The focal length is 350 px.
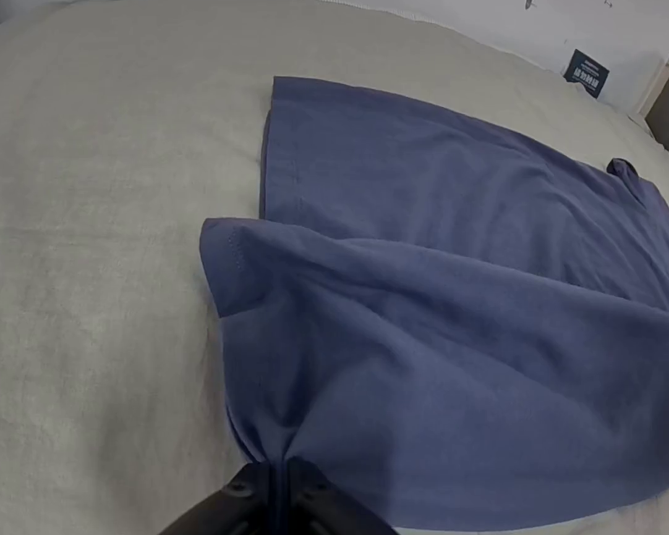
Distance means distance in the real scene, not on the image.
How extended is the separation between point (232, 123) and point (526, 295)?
0.232 meters

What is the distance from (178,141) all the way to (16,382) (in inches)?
7.19

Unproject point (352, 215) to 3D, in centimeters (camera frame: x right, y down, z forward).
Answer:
(1.1, -3.1, 21.3)

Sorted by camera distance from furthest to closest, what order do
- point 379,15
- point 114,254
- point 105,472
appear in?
point 379,15 → point 114,254 → point 105,472

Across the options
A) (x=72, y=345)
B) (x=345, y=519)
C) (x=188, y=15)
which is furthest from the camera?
(x=188, y=15)

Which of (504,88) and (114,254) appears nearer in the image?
(114,254)

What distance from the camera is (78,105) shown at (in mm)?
235

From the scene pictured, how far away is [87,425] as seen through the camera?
0.109 meters

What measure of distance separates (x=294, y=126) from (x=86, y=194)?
160mm

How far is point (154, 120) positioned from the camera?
232 mm

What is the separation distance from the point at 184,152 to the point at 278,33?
309mm

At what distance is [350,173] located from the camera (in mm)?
241

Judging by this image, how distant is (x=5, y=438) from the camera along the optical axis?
3.63 inches

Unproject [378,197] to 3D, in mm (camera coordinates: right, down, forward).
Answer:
(29, -46, 230)

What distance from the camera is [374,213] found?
219 millimetres

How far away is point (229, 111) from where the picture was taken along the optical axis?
0.251m

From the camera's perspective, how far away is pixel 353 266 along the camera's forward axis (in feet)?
0.594

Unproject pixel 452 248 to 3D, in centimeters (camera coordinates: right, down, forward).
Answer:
(7.6, -1.4, 22.1)

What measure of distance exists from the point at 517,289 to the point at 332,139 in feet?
0.555

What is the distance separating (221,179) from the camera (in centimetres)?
20.3

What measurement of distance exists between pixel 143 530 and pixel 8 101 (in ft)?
1.368

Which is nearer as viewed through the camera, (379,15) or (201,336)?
(201,336)

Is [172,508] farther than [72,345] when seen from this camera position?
No
